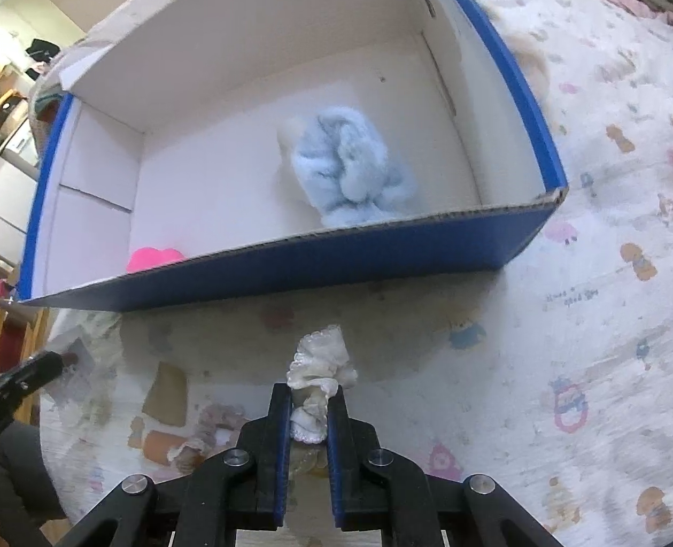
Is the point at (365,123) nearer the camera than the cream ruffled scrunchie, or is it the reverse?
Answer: the cream ruffled scrunchie
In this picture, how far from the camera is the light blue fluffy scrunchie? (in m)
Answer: ~0.169 m
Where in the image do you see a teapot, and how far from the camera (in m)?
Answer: no teapot visible
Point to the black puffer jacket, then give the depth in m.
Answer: not in the image
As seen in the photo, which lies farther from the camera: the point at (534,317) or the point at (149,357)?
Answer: the point at (149,357)
